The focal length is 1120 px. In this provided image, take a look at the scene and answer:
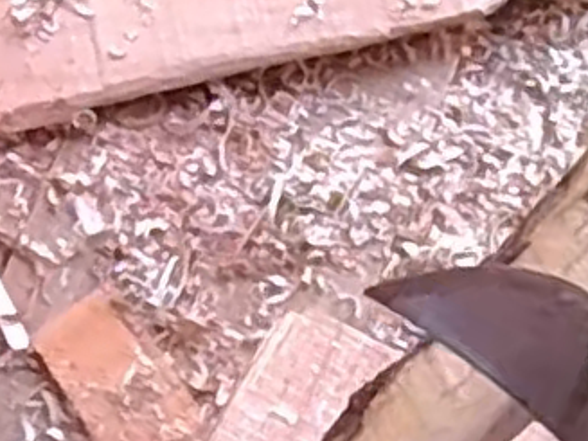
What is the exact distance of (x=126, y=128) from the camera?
574 mm

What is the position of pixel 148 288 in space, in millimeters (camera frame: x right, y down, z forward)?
(-72, 33, 558)

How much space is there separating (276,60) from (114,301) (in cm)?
14.4

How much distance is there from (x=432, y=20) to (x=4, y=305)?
253 mm

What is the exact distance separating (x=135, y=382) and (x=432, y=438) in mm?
344

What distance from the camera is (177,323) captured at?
0.55 m

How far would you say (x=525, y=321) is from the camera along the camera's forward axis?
18.8cm

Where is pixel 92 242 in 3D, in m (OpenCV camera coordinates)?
(-0.100, 0.010, 0.560)

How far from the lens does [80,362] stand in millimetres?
539

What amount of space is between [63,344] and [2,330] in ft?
0.10

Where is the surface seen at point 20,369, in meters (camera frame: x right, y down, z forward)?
(-0.131, 0.071, 0.549)

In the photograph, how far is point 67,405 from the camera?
1.783 ft

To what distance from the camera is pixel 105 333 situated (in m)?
0.54

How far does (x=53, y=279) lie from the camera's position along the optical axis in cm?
55.7

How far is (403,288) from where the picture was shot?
0.17 meters

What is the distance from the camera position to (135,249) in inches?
22.13
